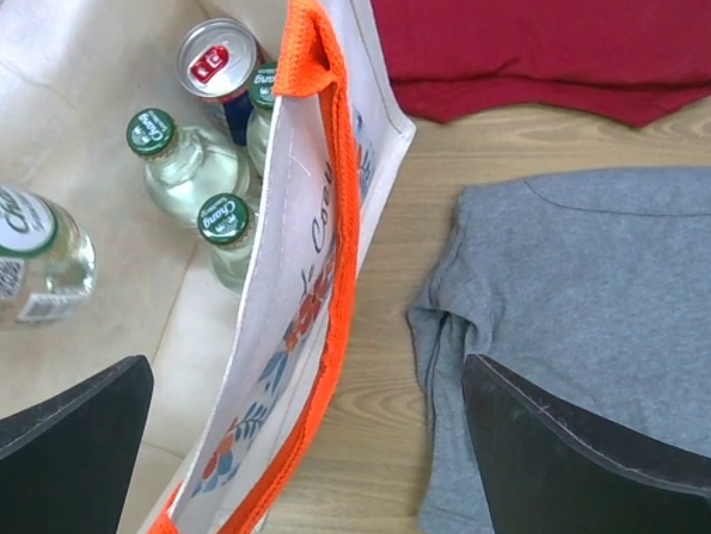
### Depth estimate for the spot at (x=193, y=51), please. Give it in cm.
33.8 centimetres

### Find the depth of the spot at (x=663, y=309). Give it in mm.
373 millimetres

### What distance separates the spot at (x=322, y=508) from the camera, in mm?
400 millimetres

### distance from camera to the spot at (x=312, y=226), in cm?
23.5 centimetres

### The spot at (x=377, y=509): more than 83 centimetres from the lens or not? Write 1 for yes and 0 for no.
0

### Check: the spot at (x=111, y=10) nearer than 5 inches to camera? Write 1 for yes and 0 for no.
0

